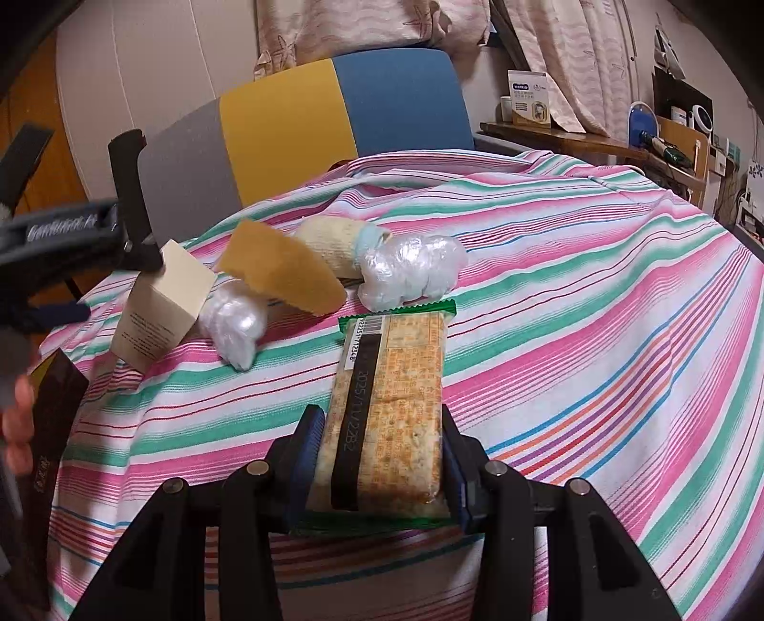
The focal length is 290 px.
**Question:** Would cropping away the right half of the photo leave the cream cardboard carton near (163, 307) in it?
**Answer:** Yes

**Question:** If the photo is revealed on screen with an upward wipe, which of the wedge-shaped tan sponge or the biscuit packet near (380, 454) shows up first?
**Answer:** The biscuit packet

